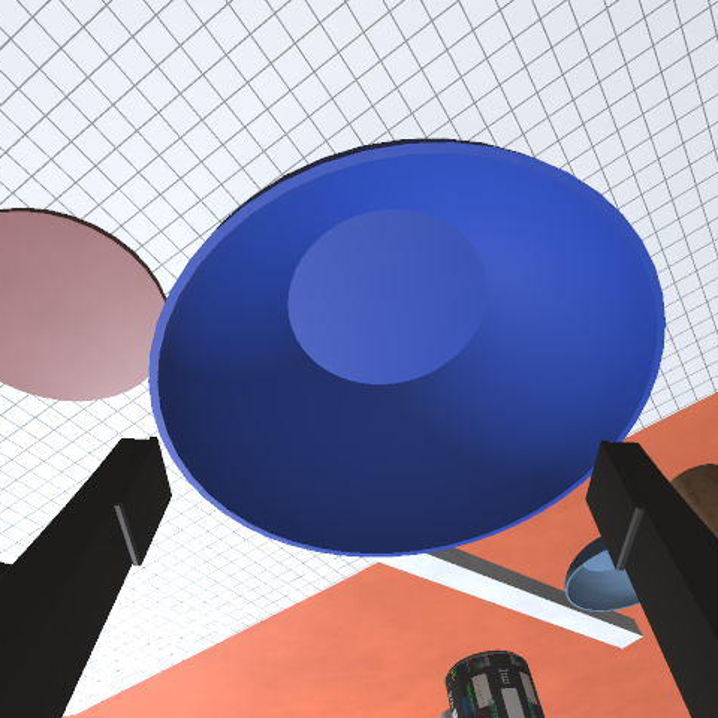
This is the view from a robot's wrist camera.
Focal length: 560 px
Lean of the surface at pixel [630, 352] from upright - 17°
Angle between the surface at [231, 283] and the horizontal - 55°
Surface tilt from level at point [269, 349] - 48°
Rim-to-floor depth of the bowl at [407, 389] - 7 centimetres
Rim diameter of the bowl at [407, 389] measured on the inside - 18 centimetres
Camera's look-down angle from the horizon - 54°
